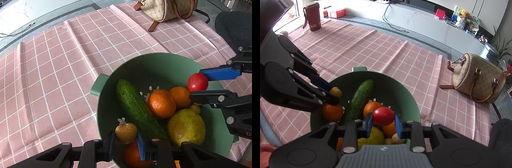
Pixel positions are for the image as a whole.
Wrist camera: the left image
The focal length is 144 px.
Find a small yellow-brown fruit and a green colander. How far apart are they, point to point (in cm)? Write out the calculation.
Small yellow-brown fruit: at (126, 133), depth ≈ 14.5 cm
Green colander: at (157, 62), depth ≈ 22.1 cm
Offset across the image ≈ 10.7 cm
Depth offset = 22.1 - 14.5 = 7.6 cm
Straight-line distance = sqrt(offset across the image^2 + depth offset^2) = sqrt(10.7^2 + 7.6^2) = 13.1 cm
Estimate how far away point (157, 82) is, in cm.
25.6
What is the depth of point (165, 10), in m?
0.326
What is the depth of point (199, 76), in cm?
15.0
